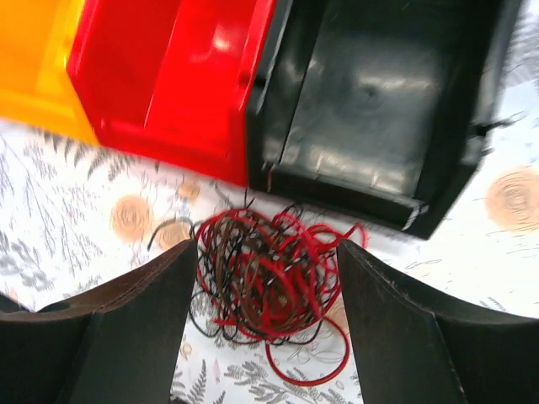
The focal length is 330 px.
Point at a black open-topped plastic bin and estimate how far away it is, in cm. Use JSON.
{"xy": [373, 98], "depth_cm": 24.0}
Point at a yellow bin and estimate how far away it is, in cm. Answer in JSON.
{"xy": [38, 29], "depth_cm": 28.9}
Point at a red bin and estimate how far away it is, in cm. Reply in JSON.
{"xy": [162, 71], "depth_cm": 27.4}
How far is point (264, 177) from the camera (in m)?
0.212
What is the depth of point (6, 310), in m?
0.299
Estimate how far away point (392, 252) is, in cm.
23.3
